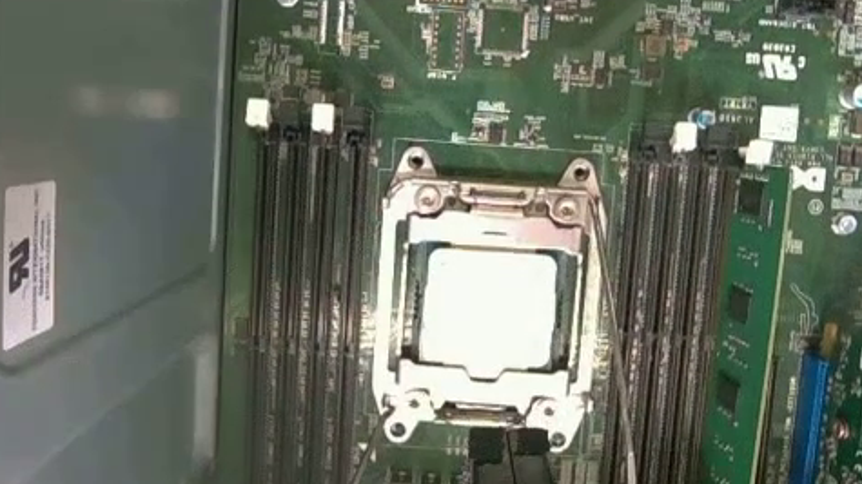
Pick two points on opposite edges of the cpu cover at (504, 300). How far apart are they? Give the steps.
Physical size ≈ 8.1 cm
Endpoints: (377, 292), (612, 308)
Apparent size = √((612 - 377)² + (308 - 292)²) = 236 px
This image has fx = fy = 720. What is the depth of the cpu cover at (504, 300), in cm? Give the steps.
Distance = focal length × physical size / apparent size = 720 × 8.1 / 236 = 24.7 cm
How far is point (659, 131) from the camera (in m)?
0.23
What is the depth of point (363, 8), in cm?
24.0
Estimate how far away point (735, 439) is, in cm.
22.9
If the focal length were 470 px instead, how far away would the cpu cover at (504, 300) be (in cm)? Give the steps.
Distance = focal length × physical size / apparent size = 470 × 8.1 / 236 = 16.1 cm
